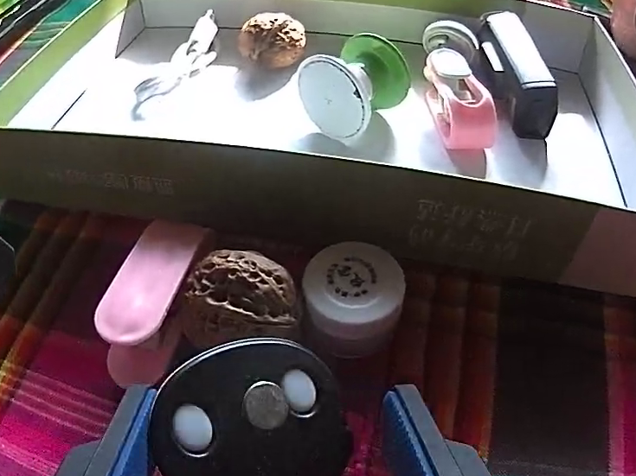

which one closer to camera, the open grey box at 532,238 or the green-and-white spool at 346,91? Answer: The open grey box
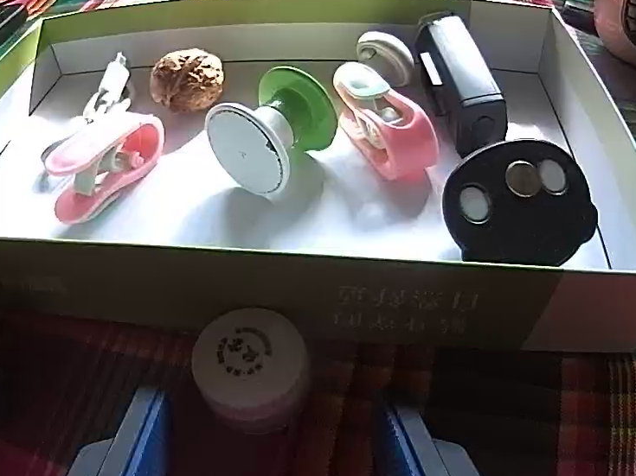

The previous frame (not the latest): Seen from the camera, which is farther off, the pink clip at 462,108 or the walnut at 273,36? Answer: The walnut
